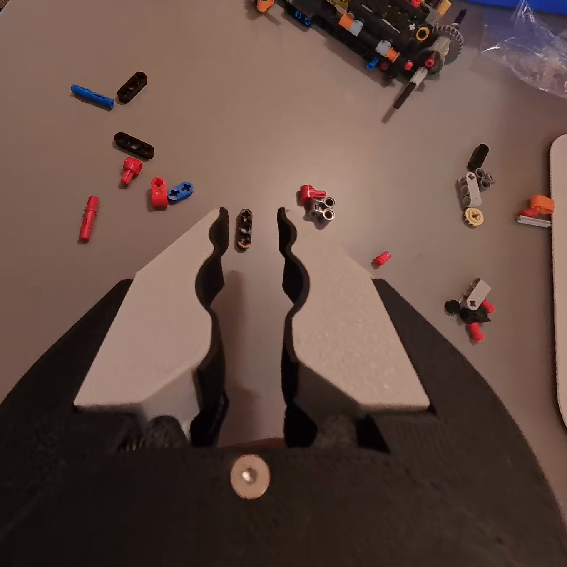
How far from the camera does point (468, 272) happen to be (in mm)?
221

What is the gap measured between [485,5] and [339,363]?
37.5 centimetres

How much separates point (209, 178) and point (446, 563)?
0.594ft

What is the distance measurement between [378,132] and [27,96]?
219 mm

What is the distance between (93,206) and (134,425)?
0.139 metres

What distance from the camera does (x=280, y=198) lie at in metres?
0.197

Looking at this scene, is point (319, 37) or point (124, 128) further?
point (319, 37)

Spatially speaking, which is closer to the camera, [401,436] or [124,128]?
[401,436]

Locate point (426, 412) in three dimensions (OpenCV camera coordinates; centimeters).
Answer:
(2.6, 2.3, 6.9)

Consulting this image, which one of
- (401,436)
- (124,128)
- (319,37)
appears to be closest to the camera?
(401,436)

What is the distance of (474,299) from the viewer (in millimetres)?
208

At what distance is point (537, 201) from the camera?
0.238 metres

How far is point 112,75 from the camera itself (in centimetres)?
18.3

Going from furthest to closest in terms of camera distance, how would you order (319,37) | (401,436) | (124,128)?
1. (319,37)
2. (124,128)
3. (401,436)

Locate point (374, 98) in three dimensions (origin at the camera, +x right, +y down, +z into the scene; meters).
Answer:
(0.064, -0.134, 0.232)

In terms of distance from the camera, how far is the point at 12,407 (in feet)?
0.198

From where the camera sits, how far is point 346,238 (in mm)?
204

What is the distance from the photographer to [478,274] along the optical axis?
0.730 feet

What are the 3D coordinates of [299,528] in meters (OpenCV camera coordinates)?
(0.002, 0.032, 0.049)

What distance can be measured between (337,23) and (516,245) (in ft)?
0.650

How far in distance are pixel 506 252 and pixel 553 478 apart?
12.6 cm

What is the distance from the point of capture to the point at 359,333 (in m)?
0.082
